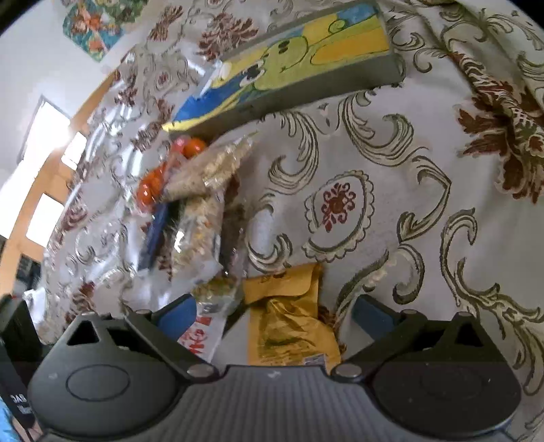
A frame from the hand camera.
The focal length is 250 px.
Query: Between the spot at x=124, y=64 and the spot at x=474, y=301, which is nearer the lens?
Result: The spot at x=474, y=301.
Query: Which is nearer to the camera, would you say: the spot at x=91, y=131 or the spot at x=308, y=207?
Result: The spot at x=308, y=207.
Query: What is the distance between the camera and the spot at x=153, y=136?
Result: Approximately 44.8 cm.
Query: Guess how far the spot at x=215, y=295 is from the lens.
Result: Approximately 20.6 cm.
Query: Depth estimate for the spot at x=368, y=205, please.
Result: Approximately 17.3 cm.
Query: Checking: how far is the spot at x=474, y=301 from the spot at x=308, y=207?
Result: Approximately 14.5 cm.
